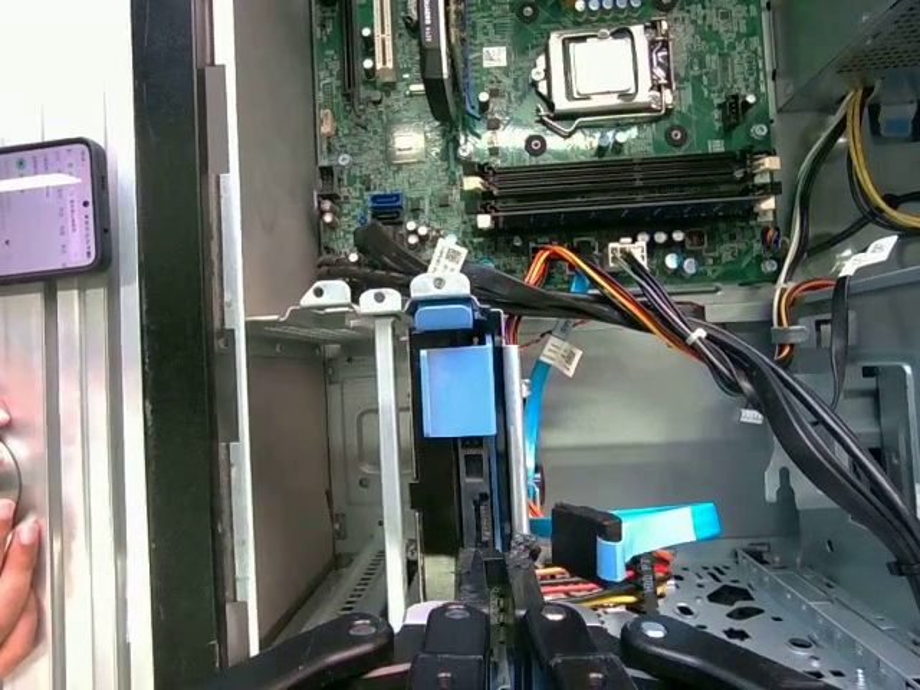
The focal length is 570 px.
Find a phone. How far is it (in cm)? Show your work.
Position in the image: (55, 233)
Endpoints: (48, 143), (56, 276)
Span in the image = sqrt((56 - 48)**2 + (276 - 143)**2) = 133 px
Real span ~ 7.8 cm
Depth = focal length * real span / span in the image = 570 * 7.8 / 133 = 33.4 cm
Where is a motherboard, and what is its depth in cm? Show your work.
Position in the image: (601, 128)
Endpoints: (318, 142), (771, 142)
Span in the image = 771 - 318 = 453 px
Real span ~ 24.4 cm
Depth = focal length * real span / span in the image = 570 * 24.4 / 453 = 30.7 cm
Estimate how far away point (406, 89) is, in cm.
31.1
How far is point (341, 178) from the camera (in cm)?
31.1
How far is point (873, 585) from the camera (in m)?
0.242
